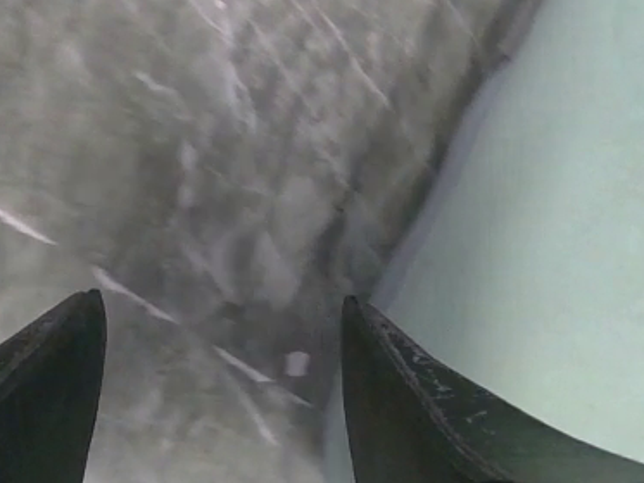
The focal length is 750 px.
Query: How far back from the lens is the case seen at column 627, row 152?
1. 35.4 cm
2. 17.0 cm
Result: 2.
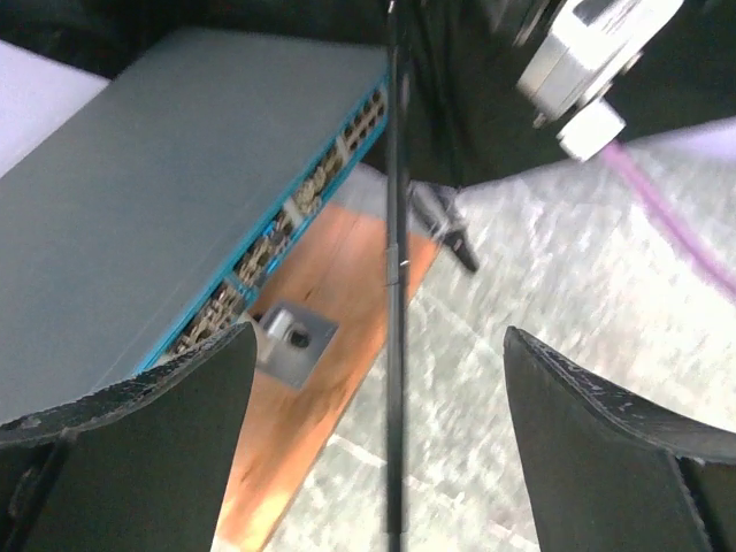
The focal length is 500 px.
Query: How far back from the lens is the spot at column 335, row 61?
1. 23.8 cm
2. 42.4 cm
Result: 2.
